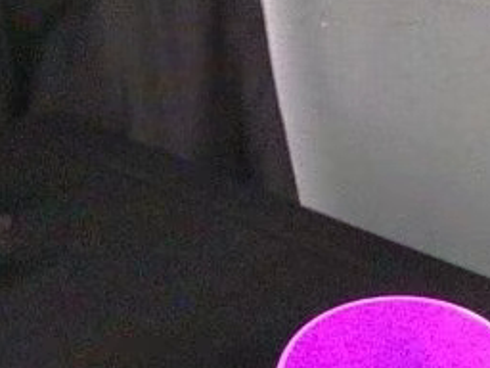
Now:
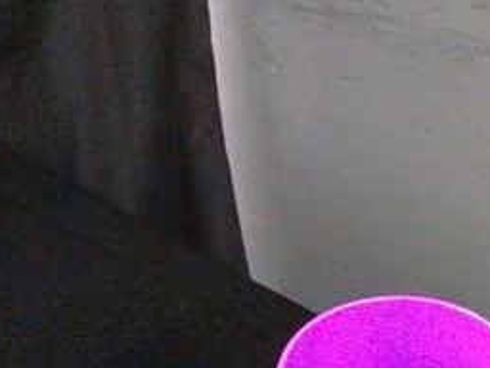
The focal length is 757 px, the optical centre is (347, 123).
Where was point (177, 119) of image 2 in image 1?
[229, 78]
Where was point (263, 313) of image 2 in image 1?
[320, 235]
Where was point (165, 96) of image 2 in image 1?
[216, 55]
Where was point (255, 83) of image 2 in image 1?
[307, 41]
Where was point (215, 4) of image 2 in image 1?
out of view
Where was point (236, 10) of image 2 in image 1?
out of view
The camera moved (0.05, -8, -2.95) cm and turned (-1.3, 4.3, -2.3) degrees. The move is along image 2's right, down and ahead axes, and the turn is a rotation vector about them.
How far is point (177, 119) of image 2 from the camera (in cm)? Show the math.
Match in image 1: (229, 78)
Lens distortion: small
With the camera's turn undone = (229, 78) rotated by (1.3, -4.3, 2.3) degrees = (172, 54)
Parallax in y = 54 - 119 = -65 px
Pixels from centre = 54 - 123 = -69 px
Depth = (focal length * move down - pixels from centre * move ahead) / parallax = (757 * (-8) - (-69) * (-2.95)) / (-65) = (-6056 - 203.55) / (-65) = -6259.55 / (-65) = 96.3 cm
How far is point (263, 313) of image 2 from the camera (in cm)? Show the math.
Match in image 1: (320, 235)
Lens distortion: small
With the camera's turn undone = (320, 235) rotated by (1.3, -4.3, 2.3) degrees = (259, 216)
Parallax in y = 216 - 313 = -97 px
Pixels from centre = 216 - 123 = 93 px
Depth = (focal length * move down - pixels from centre * move ahead) / parallax = (757 * (-8) - 93 * (-2.95)) / (-97) = (-6056 - (-274.35)) / (-97) = -5781.65 / (-97) = 59.6 cm
